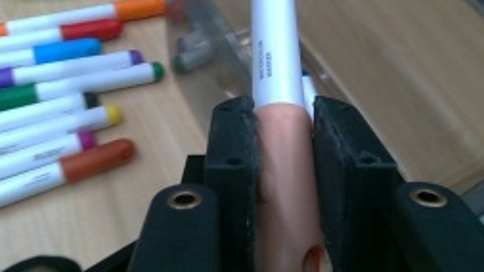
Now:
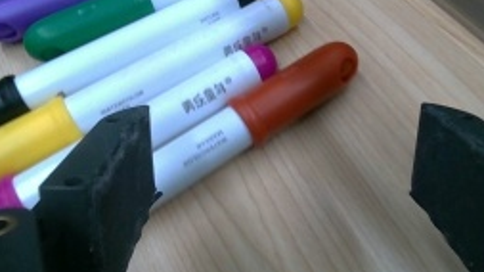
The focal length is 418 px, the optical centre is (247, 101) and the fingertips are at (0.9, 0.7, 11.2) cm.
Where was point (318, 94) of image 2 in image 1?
[107, 164]
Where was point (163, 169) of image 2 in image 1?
[11, 187]
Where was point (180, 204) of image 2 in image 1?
[19, 207]
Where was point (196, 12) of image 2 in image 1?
[60, 107]
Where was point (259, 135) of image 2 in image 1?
[70, 178]
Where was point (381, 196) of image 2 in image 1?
[125, 220]
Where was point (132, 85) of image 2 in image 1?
[12, 140]
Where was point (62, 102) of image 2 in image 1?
out of view
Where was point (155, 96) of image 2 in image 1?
[23, 148]
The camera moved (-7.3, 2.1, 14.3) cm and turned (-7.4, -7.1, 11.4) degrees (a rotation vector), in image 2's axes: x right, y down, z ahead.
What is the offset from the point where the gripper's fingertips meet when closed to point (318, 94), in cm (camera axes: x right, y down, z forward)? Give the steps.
Match in image 1: (107, 164)
Lens distortion: small
Corrected for the turn = (107, 164) rotated by (7.4, 7.1, -11.4) degrees = (173, 129)
Parallax in x = 173 - 318 = -145 px
Pixels from centre = 173 - 247 = -74 px
Depth = (focal length · move right - pixels from centre · move ahead) / parallax = (418 · (-7.3) - (-74) · 14.3) / (-145) = (-3051.4 - (-1058.2)) / (-145) = -1993.2 / (-145) = 13.7 cm
Right of the camera = (x - centre x) · depth / focal length = (318 - 247) · 13.7 / 418 = 2.3 cm
Down from the camera = (y - centre y) · depth / focal length = (94 - 101) · 13.7 / 418 = -0.2 cm
From the fingertips = (right, down, depth) - fingertips = (2.3, -0.2, 13.7) - (0.9, 0.7, 11.2) = (1.4, -0.9, 2.5) cm
Would closing now pinch that exact spot? no
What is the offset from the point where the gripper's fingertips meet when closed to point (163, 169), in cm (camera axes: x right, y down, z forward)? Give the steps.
Match in image 1: (11, 187)
Lens distortion: small
Corrected for the turn = (11, 187) rotated by (7.4, 7.1, -11.4) degrees = (94, 165)
Parallax in x = 94 - 163 = -69 px
Pixels from centre = 94 - 247 = -153 px
Depth = (focal length · move right - pixels from centre · move ahead) / parallax = (418 · (-7.3) - (-153) · 14.3) / (-69) = (-3051.4 - (-2187.9)) / (-69) = -863.5 / (-69) = 12.5 cm
Right of the camera = (x - centre x) · depth / focal length = (163 - 247) · 12.5 / 418 = -2.5 cm
Down from the camera = (y - centre y) · depth / focal length = (169 - 101) · 12.5 / 418 = 2.0 cm
From the fingertips = (right, down, depth) - fingertips = (-2.5, 2.0, 12.5) - (0.9, 0.7, 11.2) = (-3.4, 1.3, 1.3) cm
Would closing now pinch that exact spot? maybe
